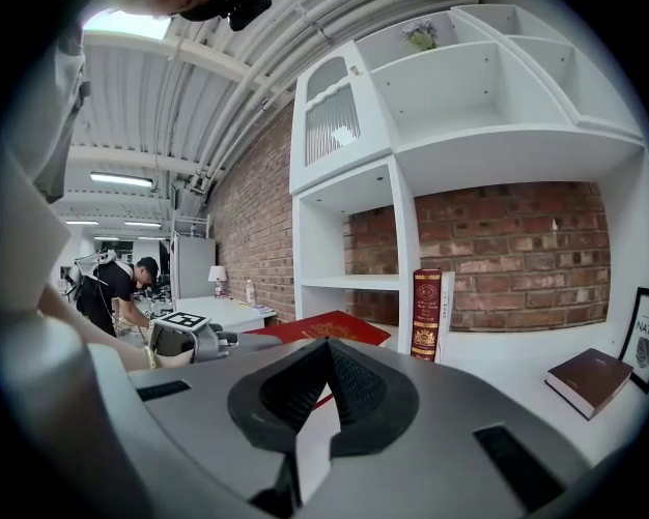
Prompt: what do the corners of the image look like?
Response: dark, from the fisheye lens

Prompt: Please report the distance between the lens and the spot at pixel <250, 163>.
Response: about 144.5 cm

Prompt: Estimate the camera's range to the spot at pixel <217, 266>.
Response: about 159.6 cm

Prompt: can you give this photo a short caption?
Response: gripper in front of a white shelf with books

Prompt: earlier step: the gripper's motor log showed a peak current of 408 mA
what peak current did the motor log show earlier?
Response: 408 mA

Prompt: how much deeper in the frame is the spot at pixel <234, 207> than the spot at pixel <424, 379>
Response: about 159.0 cm

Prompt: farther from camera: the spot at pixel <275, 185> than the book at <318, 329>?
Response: yes

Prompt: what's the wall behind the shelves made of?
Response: red brick

